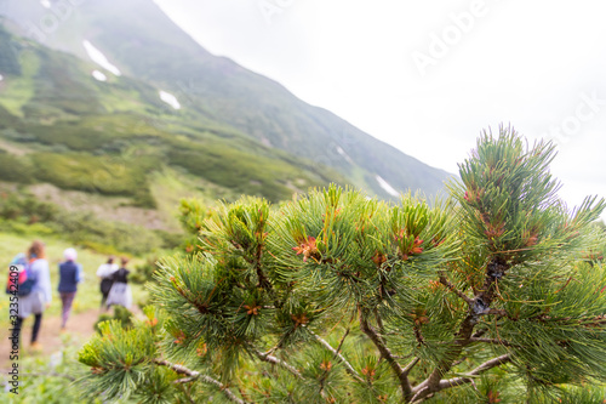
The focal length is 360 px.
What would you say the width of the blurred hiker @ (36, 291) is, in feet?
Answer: ~1.3 ft.
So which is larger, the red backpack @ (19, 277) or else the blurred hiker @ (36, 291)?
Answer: The blurred hiker.
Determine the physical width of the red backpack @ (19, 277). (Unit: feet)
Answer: ~1.1 ft.
